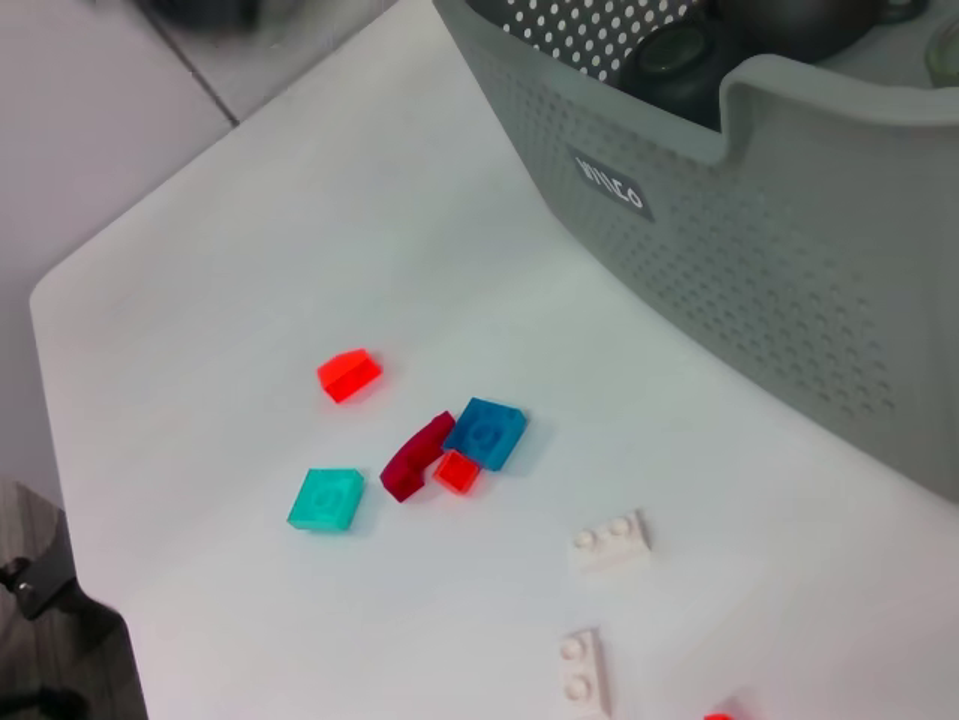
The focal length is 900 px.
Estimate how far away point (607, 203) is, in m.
0.388
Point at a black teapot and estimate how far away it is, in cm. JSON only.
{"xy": [806, 30], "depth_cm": 49.2}
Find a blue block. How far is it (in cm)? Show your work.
Position in the image: (487, 431)
Opposite edges: (472, 459), (499, 405)
Span in the image = √((499 - 472)² + (459 - 405)²) = 60 px
Physical span ≈ 3.1 cm
Distance = focal length · physical span / span in the image = 900 · 3.1 / 60 = 46.5 cm
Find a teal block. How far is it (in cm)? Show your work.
Position in the image: (331, 494)
Opposite edges: (315, 530), (339, 470)
Span in the image = √((339 - 315)² + (530 - 470)²) = 65 px
Physical span ≈ 3.4 cm
Distance = focal length · physical span / span in the image = 900 · 3.4 / 65 = 47.1 cm
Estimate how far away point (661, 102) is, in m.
0.492
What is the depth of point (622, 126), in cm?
29.4
